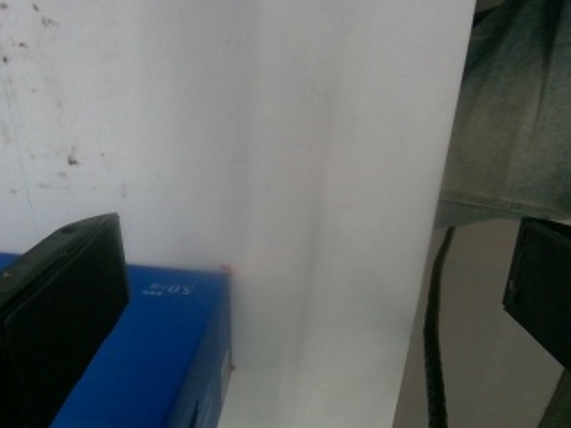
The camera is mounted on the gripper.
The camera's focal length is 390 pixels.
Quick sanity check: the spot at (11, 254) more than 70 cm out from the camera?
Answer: No.
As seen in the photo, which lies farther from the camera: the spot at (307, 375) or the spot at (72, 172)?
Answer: Between the spot at (307, 375) and the spot at (72, 172), the one lying at greater depth is the spot at (307, 375).
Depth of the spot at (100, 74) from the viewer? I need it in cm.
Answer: Looking through the camera, the spot at (100, 74) is about 24.9 cm away.
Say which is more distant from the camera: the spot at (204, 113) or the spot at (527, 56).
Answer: Of the spot at (204, 113) and the spot at (527, 56), the more remote from the camera is the spot at (527, 56).
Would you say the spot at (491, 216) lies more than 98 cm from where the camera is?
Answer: No.
